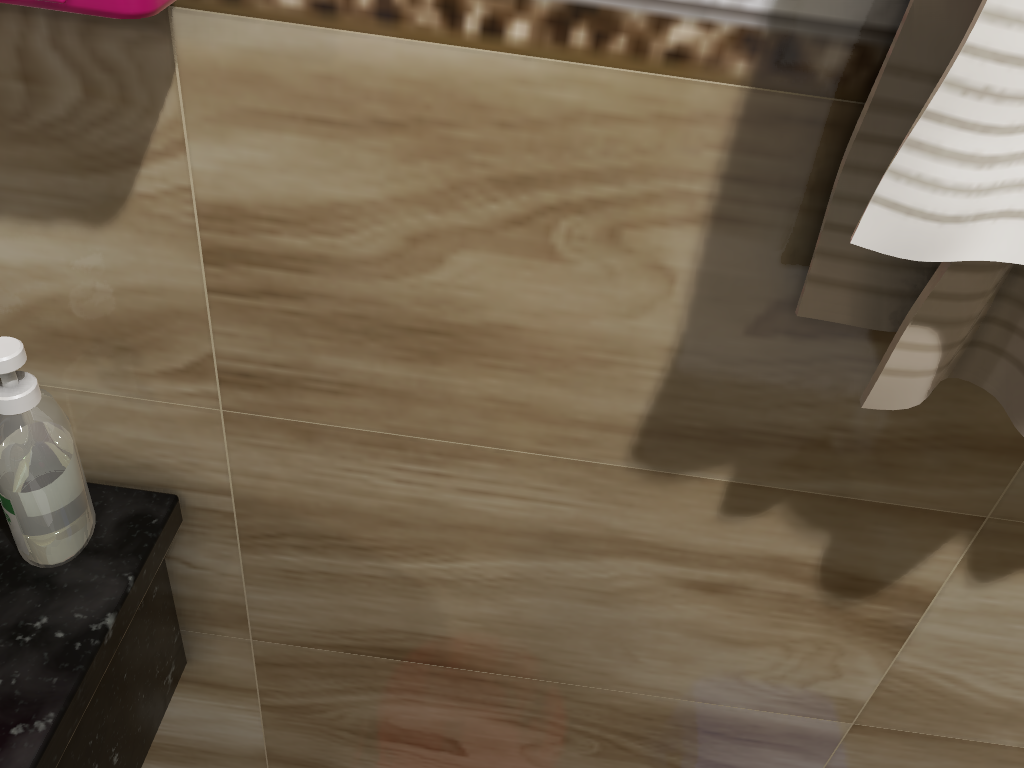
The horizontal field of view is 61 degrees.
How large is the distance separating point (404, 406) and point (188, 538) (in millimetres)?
266

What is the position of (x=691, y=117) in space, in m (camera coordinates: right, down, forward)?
(0.104, -0.154, 0.506)

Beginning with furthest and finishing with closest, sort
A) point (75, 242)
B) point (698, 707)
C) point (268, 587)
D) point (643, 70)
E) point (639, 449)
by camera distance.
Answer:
point (698, 707) → point (268, 587) → point (639, 449) → point (75, 242) → point (643, 70)

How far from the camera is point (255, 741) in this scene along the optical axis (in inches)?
38.90

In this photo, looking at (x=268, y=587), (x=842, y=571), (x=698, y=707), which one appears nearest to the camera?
(x=842, y=571)

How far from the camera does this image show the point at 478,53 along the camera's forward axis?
0.494 m

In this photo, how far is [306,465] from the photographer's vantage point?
709 millimetres

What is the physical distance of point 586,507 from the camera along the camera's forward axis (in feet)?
2.333

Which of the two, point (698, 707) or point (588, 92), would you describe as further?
point (698, 707)

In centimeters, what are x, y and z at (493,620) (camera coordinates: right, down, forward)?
(-1.7, 21.9, 81.4)

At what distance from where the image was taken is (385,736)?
3.140 feet

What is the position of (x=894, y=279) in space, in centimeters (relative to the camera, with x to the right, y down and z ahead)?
(22.6, -6.2, 51.9)

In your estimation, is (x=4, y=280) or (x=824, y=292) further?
(x=4, y=280)

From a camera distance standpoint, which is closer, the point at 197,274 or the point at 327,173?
the point at 327,173

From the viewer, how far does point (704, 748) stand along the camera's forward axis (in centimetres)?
91.7

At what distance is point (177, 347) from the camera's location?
0.645 metres

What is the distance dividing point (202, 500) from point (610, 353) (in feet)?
1.237

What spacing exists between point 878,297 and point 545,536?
1.106 feet

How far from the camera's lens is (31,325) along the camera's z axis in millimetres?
644

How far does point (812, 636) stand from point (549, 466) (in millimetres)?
307

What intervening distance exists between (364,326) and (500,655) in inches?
15.37

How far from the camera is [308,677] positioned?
89.9 centimetres

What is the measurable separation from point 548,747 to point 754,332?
0.564 meters
